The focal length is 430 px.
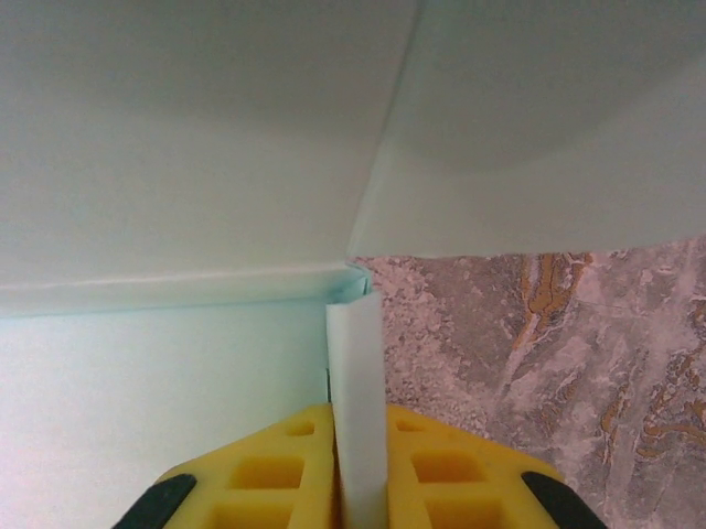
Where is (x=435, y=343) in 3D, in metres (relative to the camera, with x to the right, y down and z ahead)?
(0.020, 0.019, 0.105)

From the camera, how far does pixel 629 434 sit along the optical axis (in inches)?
4.42

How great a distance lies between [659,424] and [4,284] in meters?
0.163

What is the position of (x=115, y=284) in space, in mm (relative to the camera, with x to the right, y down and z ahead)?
(-53, 4, 96)

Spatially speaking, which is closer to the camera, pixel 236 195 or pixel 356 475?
pixel 356 475

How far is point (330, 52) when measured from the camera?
0.342 feet

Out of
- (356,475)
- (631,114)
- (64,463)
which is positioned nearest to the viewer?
(356,475)

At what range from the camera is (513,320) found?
0.108 metres

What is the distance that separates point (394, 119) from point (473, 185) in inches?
1.01

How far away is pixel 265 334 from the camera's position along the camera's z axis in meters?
0.100

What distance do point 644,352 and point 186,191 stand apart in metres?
0.124

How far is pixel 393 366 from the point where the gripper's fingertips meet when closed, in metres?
0.017

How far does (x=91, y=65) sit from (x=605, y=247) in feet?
0.438

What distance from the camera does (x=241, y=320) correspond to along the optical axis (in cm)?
10.0

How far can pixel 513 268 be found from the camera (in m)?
0.109

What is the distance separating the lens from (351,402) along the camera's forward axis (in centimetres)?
6.8

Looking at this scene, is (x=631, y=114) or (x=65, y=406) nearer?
(x=65, y=406)

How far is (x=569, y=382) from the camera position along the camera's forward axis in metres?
0.110

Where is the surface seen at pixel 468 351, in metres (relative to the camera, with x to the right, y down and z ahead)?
(0.028, 0.021, 0.106)

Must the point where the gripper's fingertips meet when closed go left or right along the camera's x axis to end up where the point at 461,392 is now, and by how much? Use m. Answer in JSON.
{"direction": "right", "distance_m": 0.025}

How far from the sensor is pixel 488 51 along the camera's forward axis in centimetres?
11.0

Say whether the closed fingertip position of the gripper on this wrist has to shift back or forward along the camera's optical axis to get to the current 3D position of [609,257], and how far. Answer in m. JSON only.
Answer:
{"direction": "forward", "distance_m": 0.020}

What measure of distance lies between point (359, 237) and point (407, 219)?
13mm

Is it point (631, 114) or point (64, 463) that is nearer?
point (64, 463)

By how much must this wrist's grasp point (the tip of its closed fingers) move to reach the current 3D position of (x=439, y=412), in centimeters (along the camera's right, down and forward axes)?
(2.0, 0.1, 1.1)

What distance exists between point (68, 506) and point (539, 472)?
0.098 m

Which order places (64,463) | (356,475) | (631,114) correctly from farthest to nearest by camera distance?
(631,114), (64,463), (356,475)
